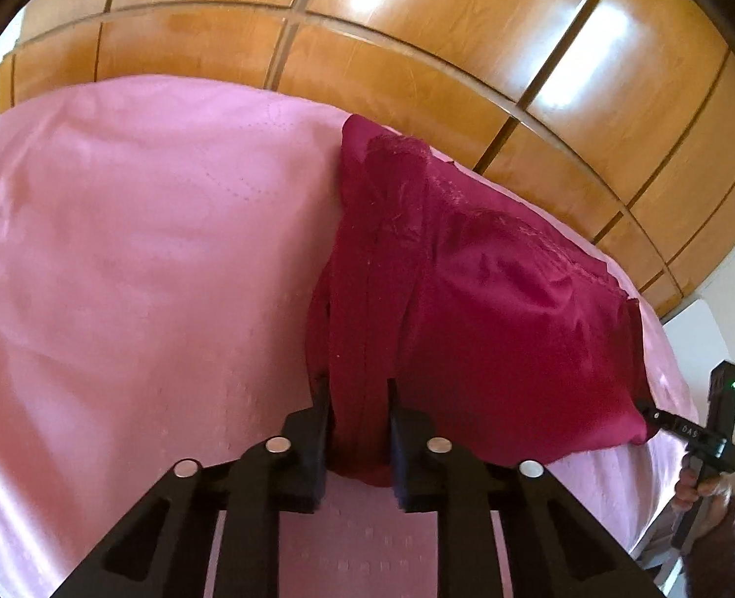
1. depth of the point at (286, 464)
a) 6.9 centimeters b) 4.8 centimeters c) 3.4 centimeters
a) 6.9 centimeters
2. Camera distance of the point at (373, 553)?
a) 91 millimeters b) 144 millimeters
a) 91 millimeters
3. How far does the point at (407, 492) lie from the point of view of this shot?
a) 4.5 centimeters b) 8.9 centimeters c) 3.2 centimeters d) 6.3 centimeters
d) 6.3 centimeters
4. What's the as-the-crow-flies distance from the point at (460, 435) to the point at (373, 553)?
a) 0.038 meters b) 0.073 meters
b) 0.073 meters
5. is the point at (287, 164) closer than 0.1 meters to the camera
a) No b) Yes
a) No
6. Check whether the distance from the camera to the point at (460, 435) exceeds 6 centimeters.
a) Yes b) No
a) Yes
